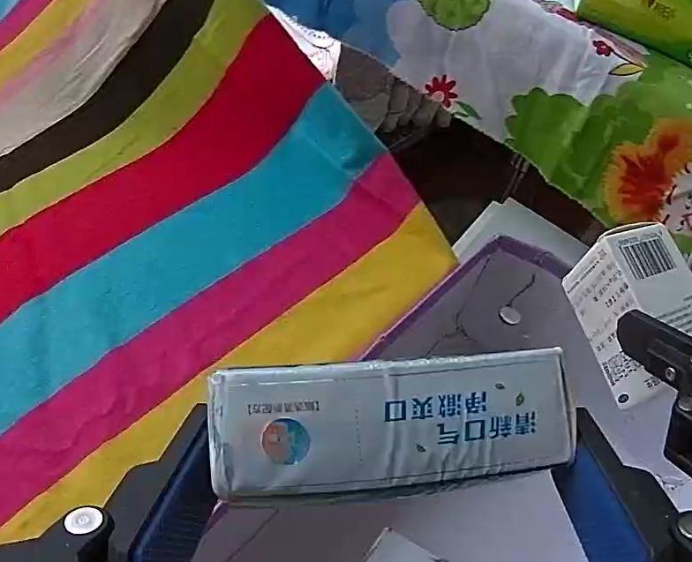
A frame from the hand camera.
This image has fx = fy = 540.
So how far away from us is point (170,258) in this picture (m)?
Around 0.323 meters

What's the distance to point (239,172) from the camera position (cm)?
Around 37.3 centimeters

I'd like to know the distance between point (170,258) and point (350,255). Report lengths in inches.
Around 4.4 inches

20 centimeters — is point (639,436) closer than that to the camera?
No

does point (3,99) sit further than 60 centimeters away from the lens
No

